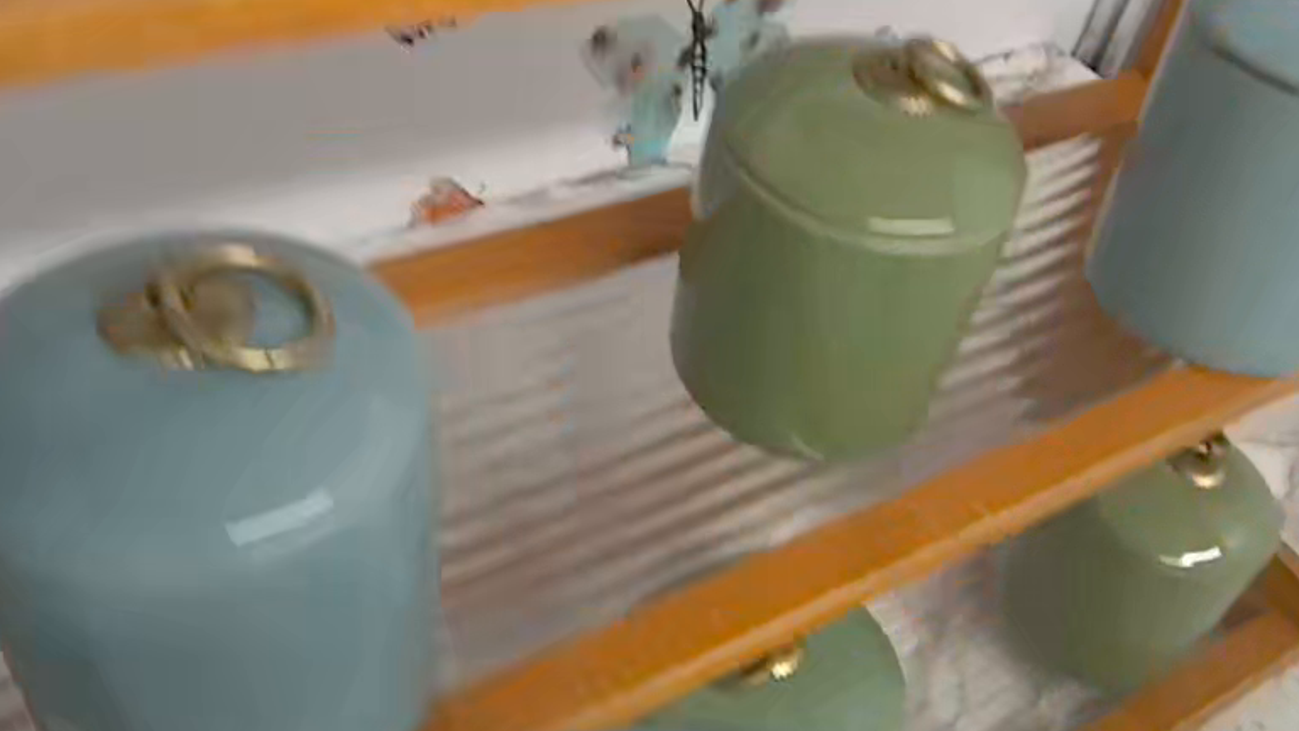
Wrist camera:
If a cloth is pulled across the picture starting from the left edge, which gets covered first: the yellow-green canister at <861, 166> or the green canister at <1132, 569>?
The yellow-green canister

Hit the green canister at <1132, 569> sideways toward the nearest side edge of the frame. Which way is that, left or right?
Right

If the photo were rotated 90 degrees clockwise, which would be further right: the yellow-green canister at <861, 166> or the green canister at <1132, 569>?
The yellow-green canister

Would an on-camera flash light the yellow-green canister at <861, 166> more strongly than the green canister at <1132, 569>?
Yes

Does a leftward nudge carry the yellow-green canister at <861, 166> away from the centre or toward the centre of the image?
Toward the centre

